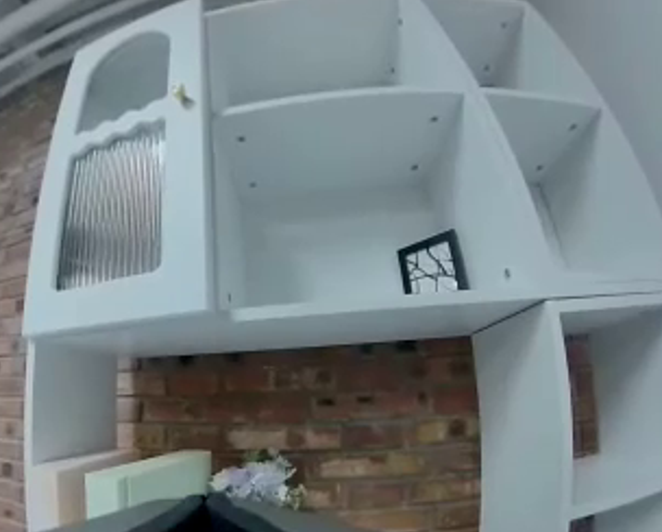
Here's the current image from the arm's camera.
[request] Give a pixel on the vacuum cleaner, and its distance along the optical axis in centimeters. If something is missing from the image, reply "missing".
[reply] missing
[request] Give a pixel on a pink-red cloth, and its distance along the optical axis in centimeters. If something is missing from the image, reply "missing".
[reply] missing
